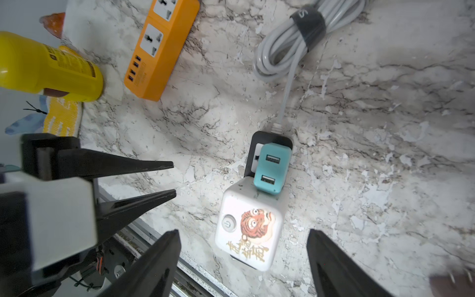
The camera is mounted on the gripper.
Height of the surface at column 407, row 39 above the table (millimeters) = 0
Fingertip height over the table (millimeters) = 141
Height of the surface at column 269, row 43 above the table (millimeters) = 45
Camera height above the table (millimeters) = 228
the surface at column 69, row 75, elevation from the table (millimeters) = 55
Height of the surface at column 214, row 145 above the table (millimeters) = 0
